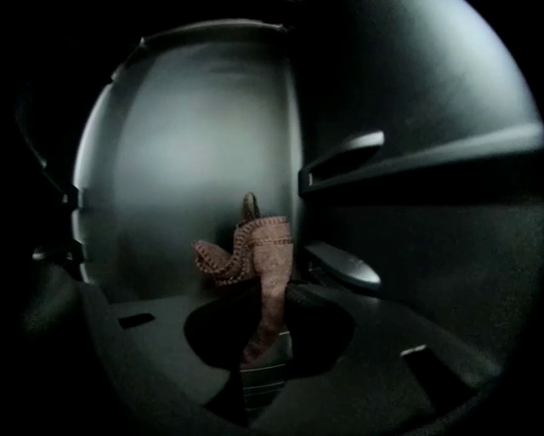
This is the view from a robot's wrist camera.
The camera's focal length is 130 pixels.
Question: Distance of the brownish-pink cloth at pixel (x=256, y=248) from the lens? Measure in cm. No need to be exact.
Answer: 10cm

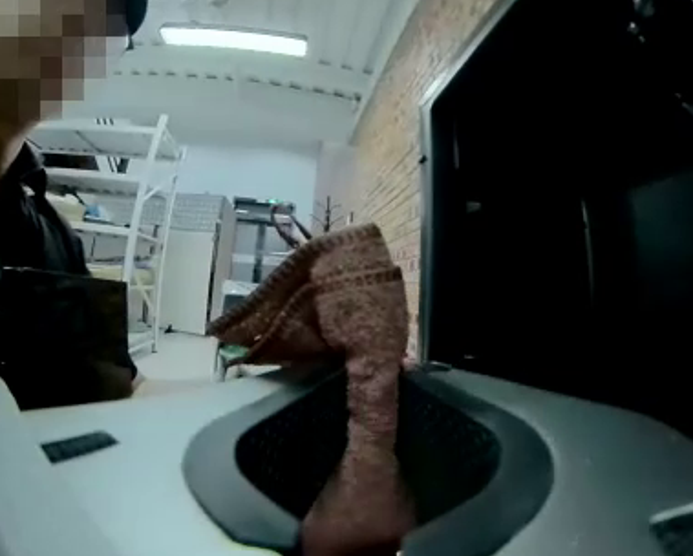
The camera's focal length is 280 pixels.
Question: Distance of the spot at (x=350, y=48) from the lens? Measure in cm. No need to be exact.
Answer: 191cm

